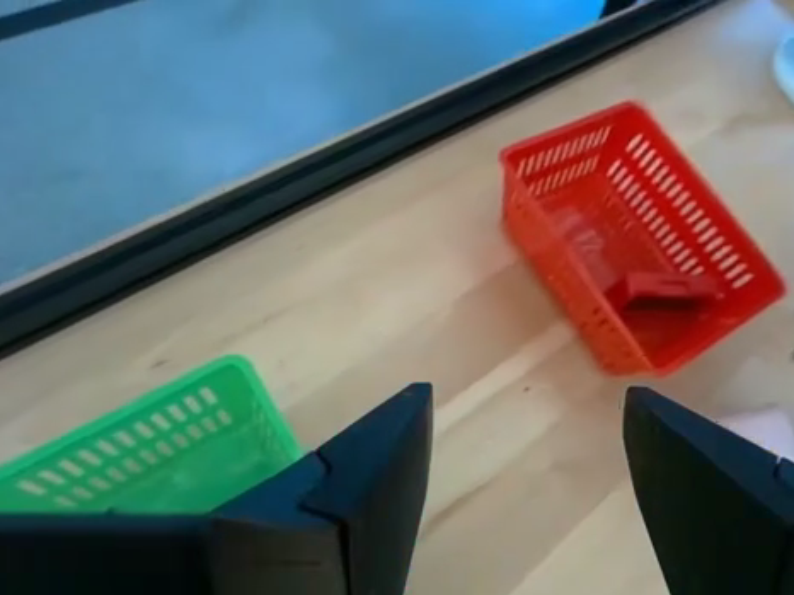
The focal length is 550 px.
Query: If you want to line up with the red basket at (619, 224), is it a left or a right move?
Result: right
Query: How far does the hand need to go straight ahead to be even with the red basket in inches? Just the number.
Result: 11.1
